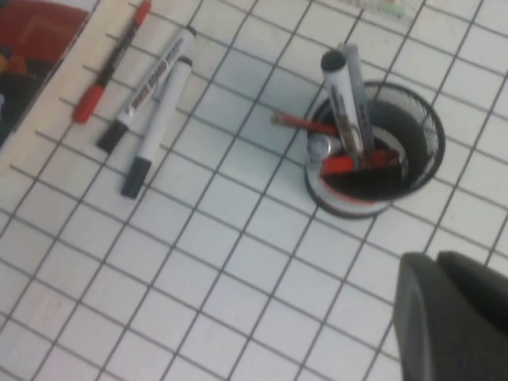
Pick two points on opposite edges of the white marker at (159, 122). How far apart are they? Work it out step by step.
True size ~ 14.4 cm
Endpoints: (127, 197), (187, 57)
Apparent size = sqrt((187 - 127)**2 + (197 - 57)**2) = 152 px
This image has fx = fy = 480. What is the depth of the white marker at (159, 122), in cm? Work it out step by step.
Depth = focal length * true size / apparent size = 480 * 14.4 / 152 = 45.5 cm
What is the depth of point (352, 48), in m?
0.292
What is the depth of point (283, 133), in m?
0.436
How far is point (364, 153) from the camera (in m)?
0.361
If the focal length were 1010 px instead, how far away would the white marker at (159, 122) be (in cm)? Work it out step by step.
Depth = focal length * true size / apparent size = 1010 * 14.4 / 152 = 95.7 cm
